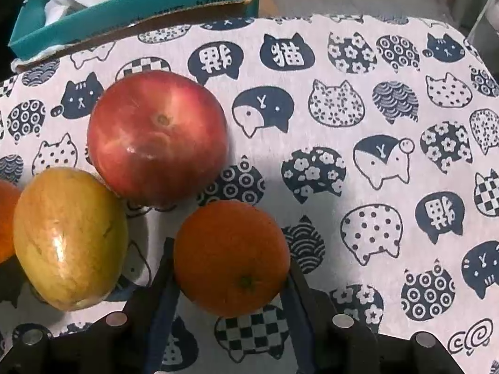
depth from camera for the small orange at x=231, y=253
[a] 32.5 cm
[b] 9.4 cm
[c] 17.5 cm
[b] 9.4 cm
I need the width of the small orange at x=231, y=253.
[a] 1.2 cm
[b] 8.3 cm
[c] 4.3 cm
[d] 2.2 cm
[c] 4.3 cm
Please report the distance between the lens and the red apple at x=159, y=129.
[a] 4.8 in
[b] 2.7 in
[a] 4.8 in
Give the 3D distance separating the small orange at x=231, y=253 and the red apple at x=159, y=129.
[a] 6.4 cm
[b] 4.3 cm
[a] 6.4 cm
